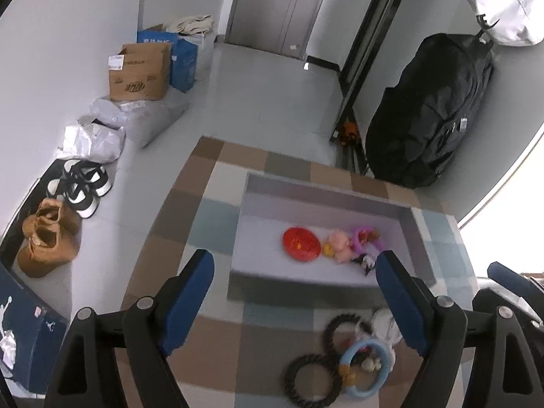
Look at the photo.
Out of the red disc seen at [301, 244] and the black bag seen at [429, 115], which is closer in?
the red disc
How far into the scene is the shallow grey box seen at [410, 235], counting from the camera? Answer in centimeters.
23.4 cm
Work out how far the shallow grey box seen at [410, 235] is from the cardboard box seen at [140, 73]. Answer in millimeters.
1052 mm
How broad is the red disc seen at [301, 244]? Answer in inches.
1.7 in
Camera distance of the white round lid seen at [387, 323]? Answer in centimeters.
20.3 cm
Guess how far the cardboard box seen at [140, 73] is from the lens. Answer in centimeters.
73.3 cm
